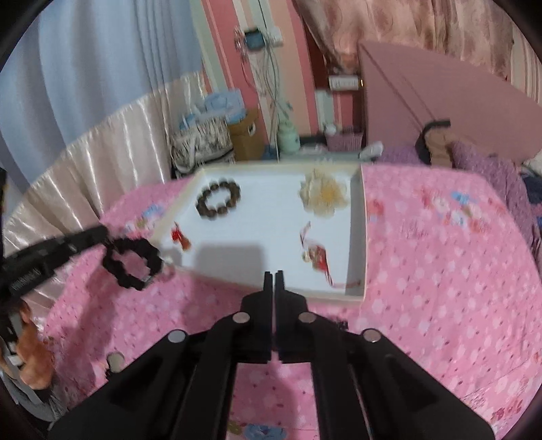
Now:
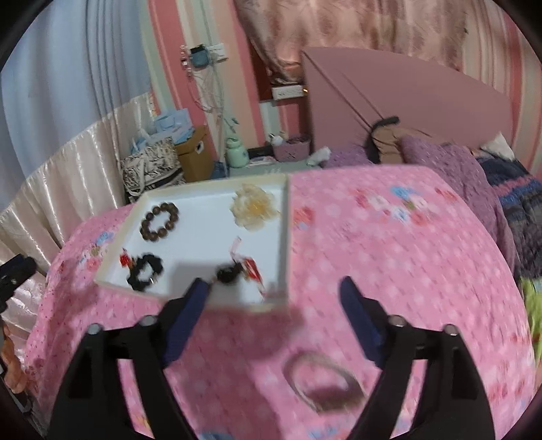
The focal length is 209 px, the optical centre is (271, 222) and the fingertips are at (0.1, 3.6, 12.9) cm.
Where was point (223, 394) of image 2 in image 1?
[279, 385]
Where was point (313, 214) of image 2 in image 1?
[382, 208]
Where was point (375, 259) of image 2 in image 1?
[438, 259]
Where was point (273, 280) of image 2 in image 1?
[344, 269]
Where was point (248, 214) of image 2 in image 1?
[319, 200]
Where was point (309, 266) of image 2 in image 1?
[379, 259]
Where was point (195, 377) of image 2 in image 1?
[252, 366]
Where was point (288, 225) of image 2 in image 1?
[364, 217]
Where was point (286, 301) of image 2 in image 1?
[363, 293]
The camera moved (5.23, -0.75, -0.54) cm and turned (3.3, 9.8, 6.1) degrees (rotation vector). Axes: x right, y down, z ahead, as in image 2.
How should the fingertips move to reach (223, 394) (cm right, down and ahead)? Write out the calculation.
Match in image 1: (279, 385)
Lens distortion: too large to triangulate
Estimated depth ~ 16.3 cm
Right of the camera ~ -5.2 cm
Down from the camera ~ 18.5 cm
From the fingertips = (right, down, depth) - fingertips = (-5.2, 18.5, 16.3) - (0.1, 3.6, 12.9) = (-5.3, 14.9, 3.4) cm
Between the fingers? no
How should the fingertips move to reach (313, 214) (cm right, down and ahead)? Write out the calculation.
Match in image 1: (382, 208)
Lens distortion: too large to triangulate
Estimated depth ~ 32.1 cm
Right of the camera ~ 6.6 cm
Down from the camera ~ -1.2 cm
From the fingertips = (right, down, depth) - fingertips = (6.6, -1.2, 32.1) - (0.1, 3.6, 12.9) = (6.5, -4.8, 19.2) cm
Between the fingers? no
